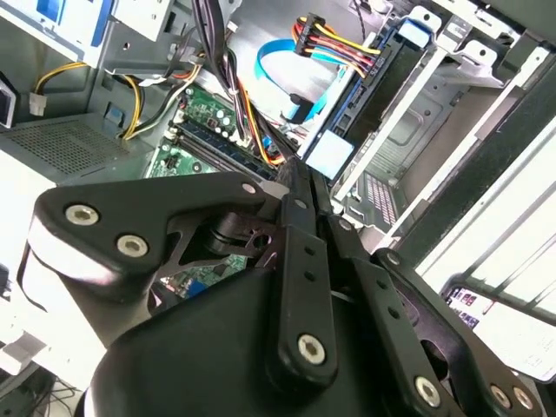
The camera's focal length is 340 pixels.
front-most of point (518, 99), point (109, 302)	point (109, 302)
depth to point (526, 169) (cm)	34.1
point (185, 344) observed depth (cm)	6.1
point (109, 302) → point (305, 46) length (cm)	19.3
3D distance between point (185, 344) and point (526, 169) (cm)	39.2
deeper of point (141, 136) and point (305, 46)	point (141, 136)
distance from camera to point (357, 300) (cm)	9.1
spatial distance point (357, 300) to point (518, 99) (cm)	15.9
